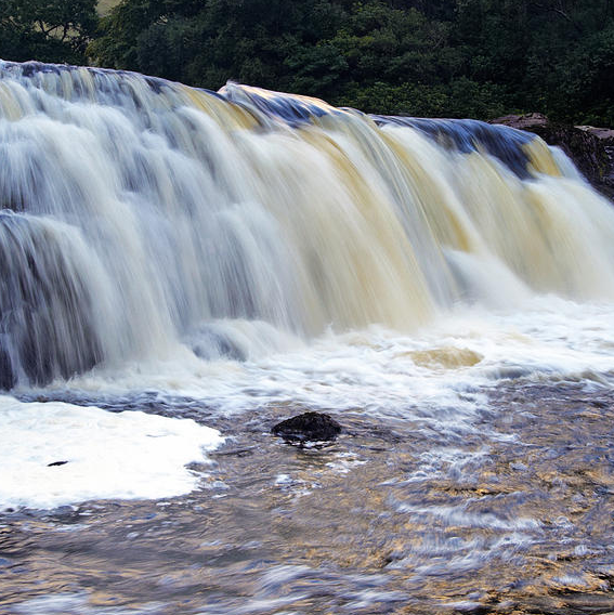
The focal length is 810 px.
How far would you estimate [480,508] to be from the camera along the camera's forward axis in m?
4.16

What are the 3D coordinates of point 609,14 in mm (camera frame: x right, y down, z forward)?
(10146, -9839, 26597)

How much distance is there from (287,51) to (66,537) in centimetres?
2898

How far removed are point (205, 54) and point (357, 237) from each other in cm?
2416

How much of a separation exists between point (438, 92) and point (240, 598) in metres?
26.4

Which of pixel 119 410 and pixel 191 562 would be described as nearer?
pixel 191 562

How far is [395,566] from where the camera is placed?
11.4ft

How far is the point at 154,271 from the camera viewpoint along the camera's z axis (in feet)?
29.1

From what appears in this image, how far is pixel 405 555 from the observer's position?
360cm

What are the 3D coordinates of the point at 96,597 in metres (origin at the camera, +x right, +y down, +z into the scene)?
(-0.85, 1.18, 3.34)

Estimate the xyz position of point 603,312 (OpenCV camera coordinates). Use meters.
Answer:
(4.38, 0.07, 11.77)

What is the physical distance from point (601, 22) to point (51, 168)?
23305 mm

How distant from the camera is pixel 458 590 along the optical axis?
10.6 ft

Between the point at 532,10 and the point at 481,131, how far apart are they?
52.0 feet

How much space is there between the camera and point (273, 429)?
5.76 meters

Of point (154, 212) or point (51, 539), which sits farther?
point (154, 212)

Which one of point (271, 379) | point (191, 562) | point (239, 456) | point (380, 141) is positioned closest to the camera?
point (191, 562)

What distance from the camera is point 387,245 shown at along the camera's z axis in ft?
36.9

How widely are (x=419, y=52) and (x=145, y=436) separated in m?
26.3

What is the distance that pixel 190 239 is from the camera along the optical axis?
954 cm

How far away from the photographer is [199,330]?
8.71 meters

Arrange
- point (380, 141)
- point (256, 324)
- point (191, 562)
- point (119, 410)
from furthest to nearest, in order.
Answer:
point (380, 141) > point (256, 324) > point (119, 410) > point (191, 562)

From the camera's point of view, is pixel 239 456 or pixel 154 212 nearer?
pixel 239 456
